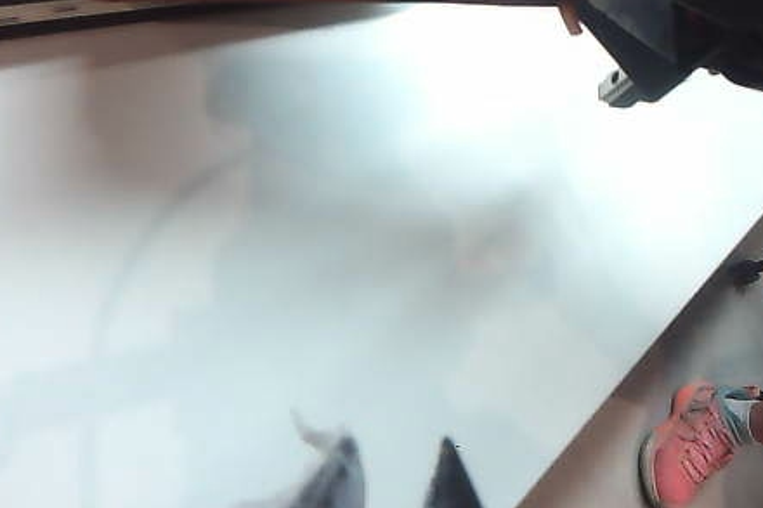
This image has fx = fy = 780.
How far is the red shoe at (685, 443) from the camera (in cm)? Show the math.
True size ≈ 20.7 cm
Edges: (641, 491), (717, 410)
Size in the image = √((717 - 641)² + (491 - 410)²) = 111 px
Distance = focal length × true size / size in the image = 780 × 20.7 / 111 = 145.5 cm
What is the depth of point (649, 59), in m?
0.28
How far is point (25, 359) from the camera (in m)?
0.23
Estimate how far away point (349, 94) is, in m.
0.34
